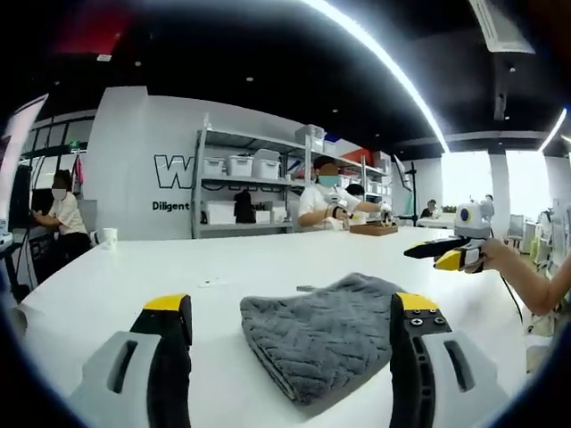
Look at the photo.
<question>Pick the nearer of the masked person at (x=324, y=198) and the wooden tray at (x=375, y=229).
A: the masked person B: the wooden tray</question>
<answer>B</answer>
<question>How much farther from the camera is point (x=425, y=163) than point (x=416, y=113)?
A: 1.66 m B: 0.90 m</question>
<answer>A</answer>
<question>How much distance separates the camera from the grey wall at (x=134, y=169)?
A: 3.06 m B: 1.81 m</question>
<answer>B</answer>
